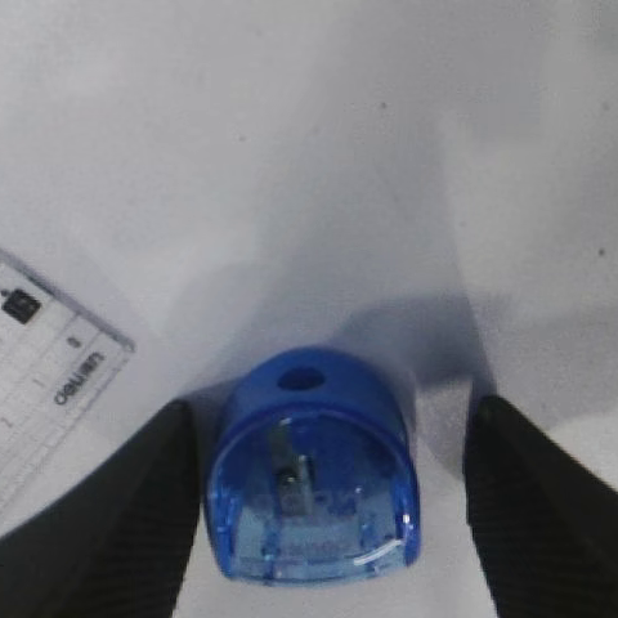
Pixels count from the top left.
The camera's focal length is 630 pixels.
Q1. which way to nudge the arm for the ruler located at column 17, row 359, left or right
A1. left

Q2. Looking at this frame, how far are the fingertips from the blue pencil sharpener located at column 312, row 498 (cm)?
A2. 1.9

Q3. wrist view, fingers at the ruler located at column 17, row 359, up or down?
A3. up

